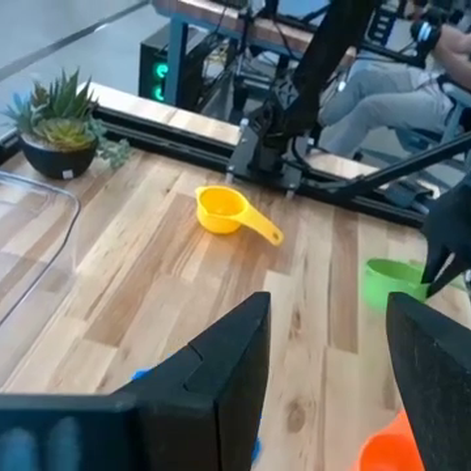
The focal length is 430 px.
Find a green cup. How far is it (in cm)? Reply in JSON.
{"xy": [390, 275], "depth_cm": 59.1}
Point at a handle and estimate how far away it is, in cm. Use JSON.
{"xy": [250, 217], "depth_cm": 59.9}
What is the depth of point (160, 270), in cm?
53.7
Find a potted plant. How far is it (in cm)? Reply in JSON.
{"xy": [59, 128], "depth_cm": 59.0}
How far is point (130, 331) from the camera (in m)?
0.460
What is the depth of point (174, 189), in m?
0.670
